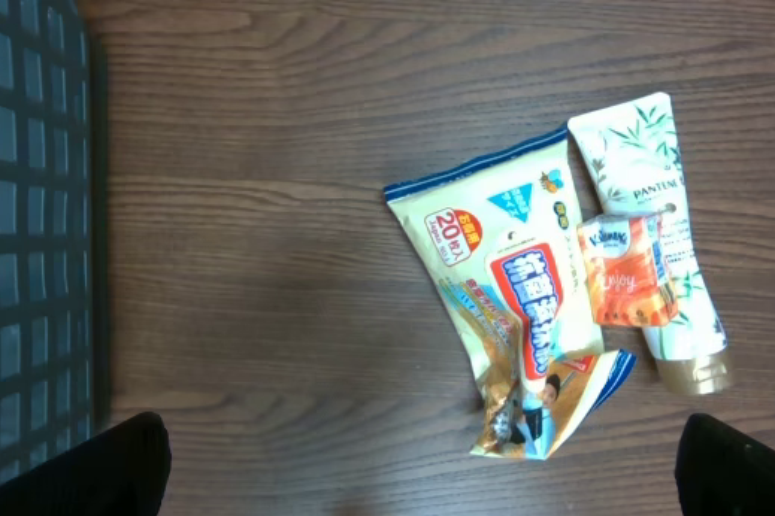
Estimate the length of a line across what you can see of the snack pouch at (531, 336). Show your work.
True size ~ 19.9 cm
Opposite edges: (474, 160), (565, 437)
Apparent size = sqrt((565 - 474)**2 + (437 - 160)**2) = 292 px
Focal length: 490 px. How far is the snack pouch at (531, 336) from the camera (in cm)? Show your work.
Distance from the camera = focal length * true size / apparent size = 490 * 19.9 / 292 = 33.4 cm
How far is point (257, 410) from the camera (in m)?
0.367
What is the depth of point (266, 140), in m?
0.357
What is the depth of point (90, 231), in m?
0.324
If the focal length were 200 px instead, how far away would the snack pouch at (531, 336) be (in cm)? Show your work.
Distance from the camera = focal length * true size / apparent size = 200 * 19.9 / 292 = 13.6 cm
